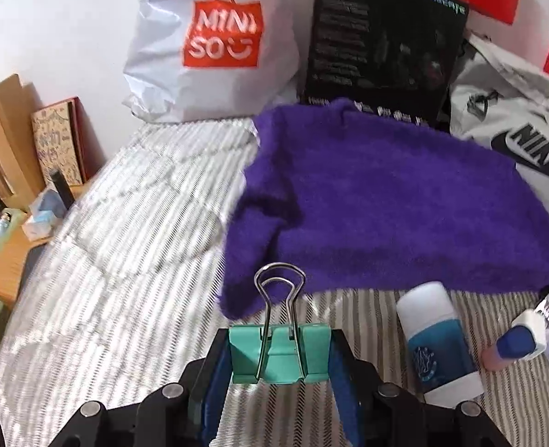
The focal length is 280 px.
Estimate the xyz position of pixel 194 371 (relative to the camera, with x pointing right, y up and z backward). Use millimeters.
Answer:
(-27, -48, -81)

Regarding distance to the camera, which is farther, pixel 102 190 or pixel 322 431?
pixel 102 190

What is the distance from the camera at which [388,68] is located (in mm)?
330

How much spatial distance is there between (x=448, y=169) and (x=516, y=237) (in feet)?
0.393

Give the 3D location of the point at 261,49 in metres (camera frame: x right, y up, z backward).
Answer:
(-0.015, 0.199, -0.277)

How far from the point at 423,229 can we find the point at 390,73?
0.248m

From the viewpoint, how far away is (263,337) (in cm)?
10.6

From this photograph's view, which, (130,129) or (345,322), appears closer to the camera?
(345,322)

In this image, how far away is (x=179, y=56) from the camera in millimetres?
279

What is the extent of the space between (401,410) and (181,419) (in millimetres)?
60

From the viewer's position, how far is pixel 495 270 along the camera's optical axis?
16.2 cm

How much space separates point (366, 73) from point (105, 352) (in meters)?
0.424

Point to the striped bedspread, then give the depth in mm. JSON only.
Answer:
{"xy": [108, 231], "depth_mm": 216}

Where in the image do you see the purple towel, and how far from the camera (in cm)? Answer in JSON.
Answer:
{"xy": [384, 202], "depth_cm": 24.3}

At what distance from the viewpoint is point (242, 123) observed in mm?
356

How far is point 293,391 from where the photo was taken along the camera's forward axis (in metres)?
0.133

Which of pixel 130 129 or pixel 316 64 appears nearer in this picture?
pixel 316 64

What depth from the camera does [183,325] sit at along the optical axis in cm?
16.0

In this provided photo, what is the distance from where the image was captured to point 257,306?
0.167 metres
